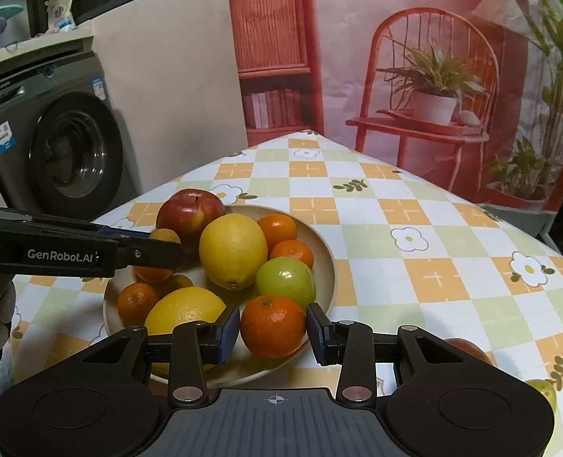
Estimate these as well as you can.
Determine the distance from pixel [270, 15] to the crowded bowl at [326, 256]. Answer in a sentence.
The distance separating pixel [270, 15] and the crowded bowl at [326, 256] is roughly 631 mm.
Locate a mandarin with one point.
[273, 327]
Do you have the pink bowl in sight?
no
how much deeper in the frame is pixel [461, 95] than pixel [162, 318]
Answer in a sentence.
How much farther pixel [461, 95] is than pixel [162, 318] from the camera: 464 mm.
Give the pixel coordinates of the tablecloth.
[433, 277]
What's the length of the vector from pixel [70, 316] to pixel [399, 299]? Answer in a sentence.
The distance of pixel [70, 316] from pixel [399, 299] is about 309 mm.
